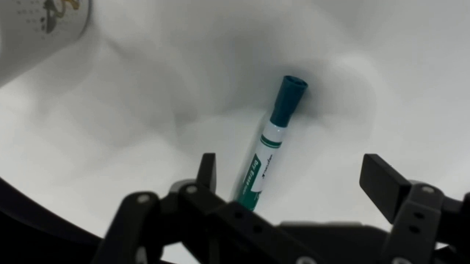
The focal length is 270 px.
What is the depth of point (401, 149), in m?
0.221
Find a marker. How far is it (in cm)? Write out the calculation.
Location: (294, 86)
Edge pixels: (260, 137), (280, 146)
Size in the image = √((280 - 260)² + (146 - 137)²) = 22 px
Real size ≈ 1.6 cm
Distance from the camera = focal length · real size / size in the image = 270 · 1.6 / 22 = 19.6 cm
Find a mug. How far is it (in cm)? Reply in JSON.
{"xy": [43, 24], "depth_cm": 11.7}
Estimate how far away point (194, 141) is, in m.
0.223
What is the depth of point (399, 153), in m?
0.222
